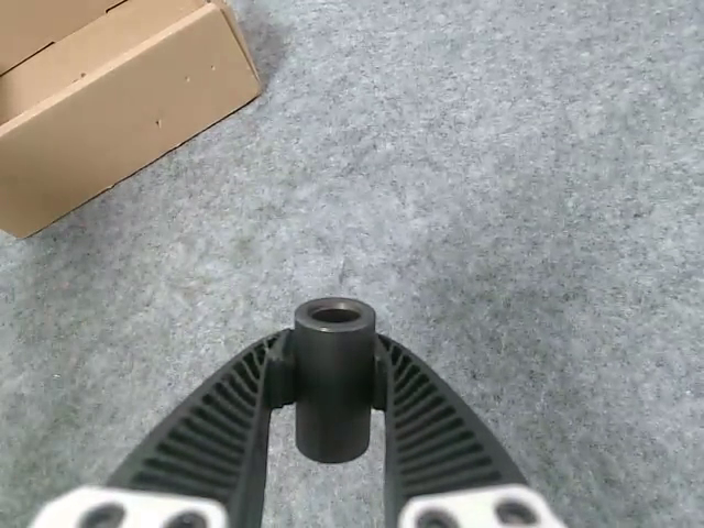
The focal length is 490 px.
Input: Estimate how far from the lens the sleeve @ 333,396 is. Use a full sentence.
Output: Along the camera's viewing axis, the sleeve @ 333,396 is 12.2 centimetres out.
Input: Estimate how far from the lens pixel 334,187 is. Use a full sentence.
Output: Along the camera's viewing axis, pixel 334,187 is 28.9 centimetres out.
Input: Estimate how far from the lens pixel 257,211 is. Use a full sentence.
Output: Along the camera's viewing axis, pixel 257,211 is 29.2 centimetres out.
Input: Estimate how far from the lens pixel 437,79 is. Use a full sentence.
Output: Along the camera's viewing axis, pixel 437,79 is 31.0 centimetres out.
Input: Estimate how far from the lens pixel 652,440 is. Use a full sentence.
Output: Along the camera's viewing axis, pixel 652,440 is 20.1 centimetres out.
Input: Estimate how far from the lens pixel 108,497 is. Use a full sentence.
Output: Along the camera's viewing axis, pixel 108,497 is 7.2 centimetres out.
